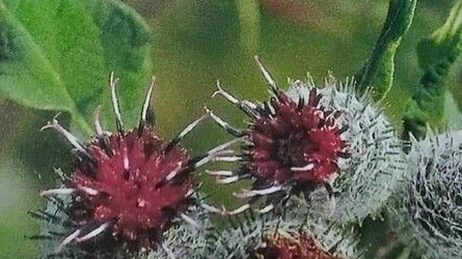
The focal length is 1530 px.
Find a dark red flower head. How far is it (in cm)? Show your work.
Location: (126, 181)
Endpoints: (63, 246), (202, 117)
Span in the image = sqrt((202 - 63)^2 + (246 - 117)^2) = 190 px
Actual span: about 2.3 cm
Depth = focal length * actual span / span in the image = 1530 * 2.3 / 190 = 18.5 cm
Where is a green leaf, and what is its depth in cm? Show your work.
Location: (437, 74)
Endpoints: (417, 137), (461, 0)
Span in the image = sqrt((461 - 417)^2 + (137 - 0)^2) = 144 px
Actual span: about 2.0 cm
Depth = focal length * actual span / span in the image = 1530 * 2.0 / 144 = 21.2 cm
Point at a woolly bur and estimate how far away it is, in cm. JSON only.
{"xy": [123, 218], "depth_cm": 18.4}
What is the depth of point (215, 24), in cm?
25.0
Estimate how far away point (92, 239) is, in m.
0.185
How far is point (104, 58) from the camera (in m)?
0.225
